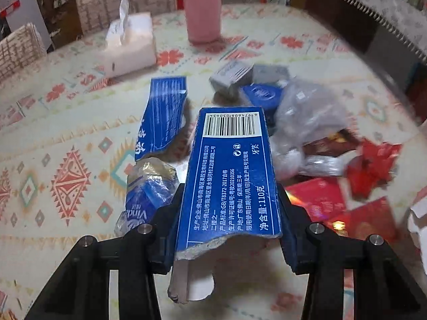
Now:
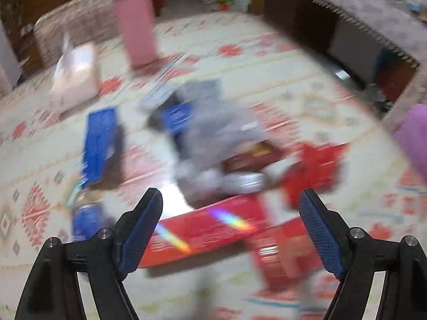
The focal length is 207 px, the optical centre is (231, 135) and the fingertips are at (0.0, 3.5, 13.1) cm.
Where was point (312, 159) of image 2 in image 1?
[373, 154]
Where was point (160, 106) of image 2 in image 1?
[234, 83]
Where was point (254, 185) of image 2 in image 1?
[336, 169]
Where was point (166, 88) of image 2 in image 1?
[240, 66]
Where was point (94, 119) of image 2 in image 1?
[160, 86]
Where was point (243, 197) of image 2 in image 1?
[323, 180]
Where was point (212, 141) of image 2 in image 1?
[302, 122]
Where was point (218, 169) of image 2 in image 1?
[302, 150]
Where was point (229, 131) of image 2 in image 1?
[319, 114]
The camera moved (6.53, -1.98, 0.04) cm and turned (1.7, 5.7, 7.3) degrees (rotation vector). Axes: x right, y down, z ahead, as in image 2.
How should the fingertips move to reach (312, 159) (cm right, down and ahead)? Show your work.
In image 1: (373, 154)
Lens distortion: too large to triangulate
Depth by eye ≈ 22.9 cm
Right of the camera ≈ 9.6 cm
Down from the camera ≈ 2.9 cm
Offset = (right, down, depth) - fingertips = (9.6, 2.9, 22.9) - (0.0, 3.5, 13.1) = (9.6, -0.6, 9.8) cm
Between the fingers? no
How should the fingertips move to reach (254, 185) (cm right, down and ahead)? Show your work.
In image 1: (336, 169)
Lens distortion: too large to triangulate
Depth by eye ≈ 18.8 cm
Right of the camera ≈ 2.1 cm
Down from the camera ≈ 4.7 cm
Offset = (right, down, depth) - fingertips = (2.1, 4.7, 18.8) - (0.0, 3.5, 13.1) = (2.1, 1.2, 5.7) cm
Between the fingers? no
